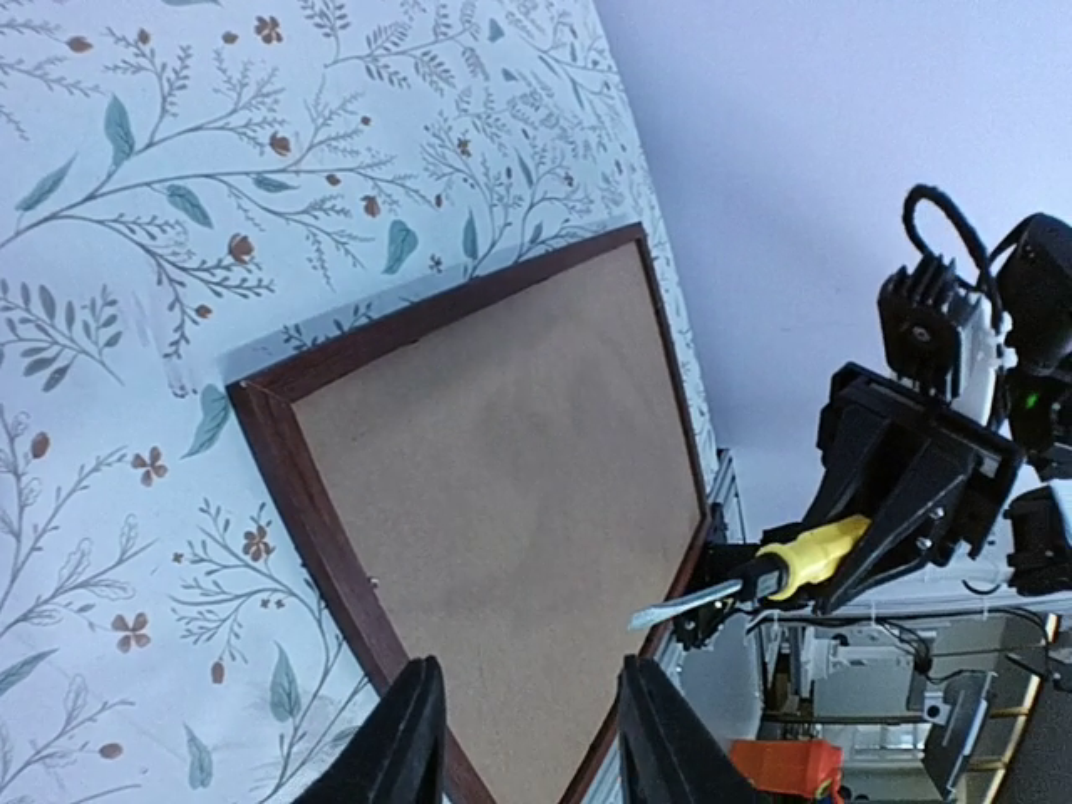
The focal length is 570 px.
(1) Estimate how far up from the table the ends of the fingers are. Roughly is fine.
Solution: about 13 cm
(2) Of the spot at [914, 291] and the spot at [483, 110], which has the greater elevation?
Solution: the spot at [914, 291]
